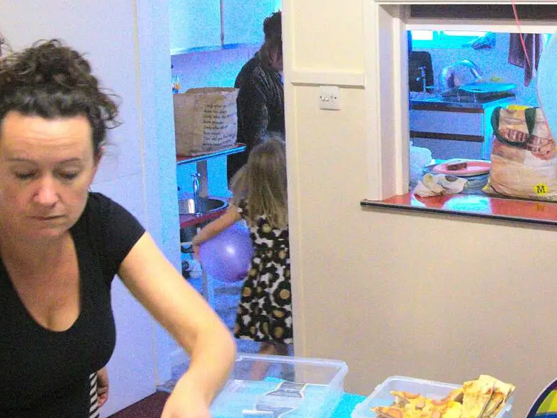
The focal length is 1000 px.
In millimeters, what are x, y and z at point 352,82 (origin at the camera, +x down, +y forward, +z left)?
(-448, 3526, -263)

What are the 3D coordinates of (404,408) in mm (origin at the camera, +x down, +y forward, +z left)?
(376, 1872, -238)

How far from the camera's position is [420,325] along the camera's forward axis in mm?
3547

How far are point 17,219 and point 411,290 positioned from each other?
7.22 feet

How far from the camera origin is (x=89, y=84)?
1594 millimetres

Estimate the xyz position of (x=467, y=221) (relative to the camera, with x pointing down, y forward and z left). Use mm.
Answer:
(44, 3369, -644)

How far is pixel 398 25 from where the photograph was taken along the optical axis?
138 inches

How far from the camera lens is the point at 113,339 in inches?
70.3

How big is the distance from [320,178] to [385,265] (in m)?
0.40

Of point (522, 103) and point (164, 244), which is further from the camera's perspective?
point (164, 244)

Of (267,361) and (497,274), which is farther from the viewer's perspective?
(497,274)

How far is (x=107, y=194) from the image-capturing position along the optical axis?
391cm

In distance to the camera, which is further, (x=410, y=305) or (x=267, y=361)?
(x=410, y=305)

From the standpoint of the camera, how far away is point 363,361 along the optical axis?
146 inches

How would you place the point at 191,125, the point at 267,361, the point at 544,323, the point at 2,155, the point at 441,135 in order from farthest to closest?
1. the point at 191,125
2. the point at 441,135
3. the point at 544,323
4. the point at 267,361
5. the point at 2,155

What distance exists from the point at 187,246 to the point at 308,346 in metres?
1.76

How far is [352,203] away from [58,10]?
1272 millimetres

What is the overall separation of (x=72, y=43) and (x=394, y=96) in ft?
3.98

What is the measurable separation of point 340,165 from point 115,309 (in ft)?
3.51

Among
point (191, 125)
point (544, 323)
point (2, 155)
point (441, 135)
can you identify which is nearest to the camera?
point (2, 155)

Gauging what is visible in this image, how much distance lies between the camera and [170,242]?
169 inches

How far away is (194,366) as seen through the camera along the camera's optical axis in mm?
1646

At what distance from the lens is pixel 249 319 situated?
3810 millimetres
